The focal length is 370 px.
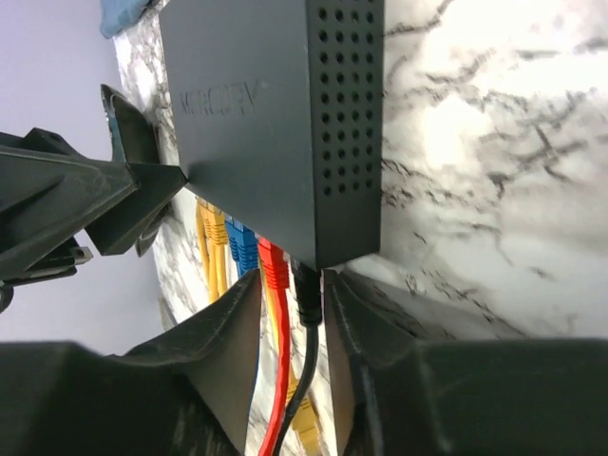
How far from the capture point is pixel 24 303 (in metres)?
0.614

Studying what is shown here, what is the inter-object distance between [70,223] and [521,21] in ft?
0.621

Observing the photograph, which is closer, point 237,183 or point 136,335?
point 237,183

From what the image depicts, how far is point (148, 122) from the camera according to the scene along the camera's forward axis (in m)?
0.400

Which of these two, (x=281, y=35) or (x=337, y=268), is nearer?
(x=281, y=35)

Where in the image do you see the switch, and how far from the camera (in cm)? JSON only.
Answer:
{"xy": [275, 114], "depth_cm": 11.1}

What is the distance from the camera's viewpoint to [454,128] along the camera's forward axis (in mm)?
89

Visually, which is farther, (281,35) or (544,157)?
(281,35)

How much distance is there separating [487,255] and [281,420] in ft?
0.415

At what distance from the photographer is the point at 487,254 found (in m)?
0.088

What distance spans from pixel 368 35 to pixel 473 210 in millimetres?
54

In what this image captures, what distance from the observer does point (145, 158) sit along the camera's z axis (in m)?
0.399

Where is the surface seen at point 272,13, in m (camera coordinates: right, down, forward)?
(-0.009, -0.059, 0.101)

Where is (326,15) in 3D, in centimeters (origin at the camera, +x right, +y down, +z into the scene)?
(0.5, -5.2, 9.1)

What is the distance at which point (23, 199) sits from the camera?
0.175 meters

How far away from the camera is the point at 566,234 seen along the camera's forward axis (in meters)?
0.072

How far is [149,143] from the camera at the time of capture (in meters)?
0.401

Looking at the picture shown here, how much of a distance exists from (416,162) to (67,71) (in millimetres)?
652
